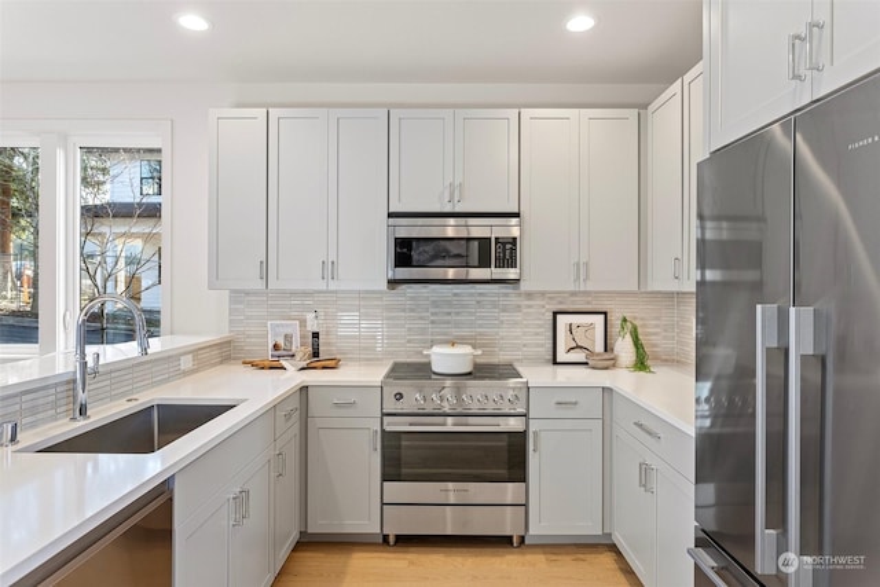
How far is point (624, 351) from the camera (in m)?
3.135
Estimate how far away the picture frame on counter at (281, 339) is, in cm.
324.0
